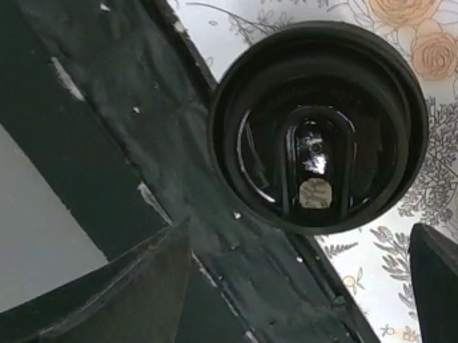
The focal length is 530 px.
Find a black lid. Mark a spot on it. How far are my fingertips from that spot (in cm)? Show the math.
Where the fingertips would meet: pixel (297, 236), depth ≈ 14.9 cm
Black lid: pixel (318, 126), depth ≈ 19.5 cm
Forward = object depth - fingertip depth = 19.5 - 14.9 = 4.6 cm
Right of the fingertips ≈ 0.7 cm
Down from the fingertips ≈ -3.5 cm
Straight-line distance = sqrt(forward^2 + right^2 + down^2) = sqrt(4.6^2 + 0.7^2 + (-3.5)^2) = 5.8 cm
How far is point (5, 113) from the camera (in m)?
0.31
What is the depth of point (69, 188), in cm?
33.3
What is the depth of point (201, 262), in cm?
35.2
